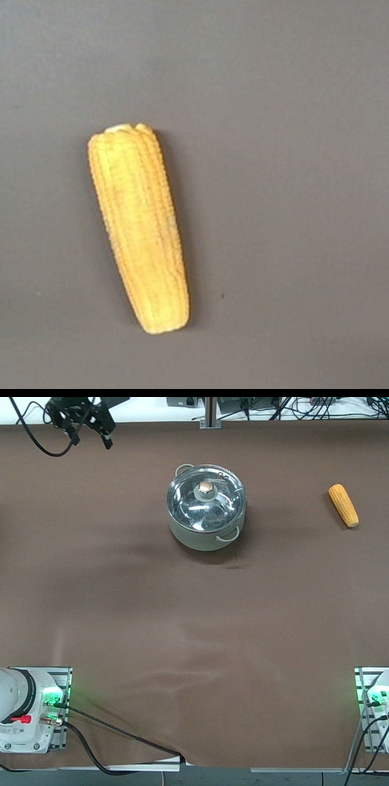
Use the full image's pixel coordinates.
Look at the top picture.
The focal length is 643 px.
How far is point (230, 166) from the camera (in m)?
0.484
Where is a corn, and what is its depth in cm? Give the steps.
Location: (141, 249)
Endpoints: (117, 127), (168, 331)
Span in pixels = √((168 - 117)² + (331 - 127)²) = 210 px
True span ≈ 15.3 cm
Depth = focal length × true span / span in pixels = 643 × 15.3 / 210 = 46.8 cm
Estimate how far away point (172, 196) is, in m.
0.492
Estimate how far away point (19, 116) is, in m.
0.487
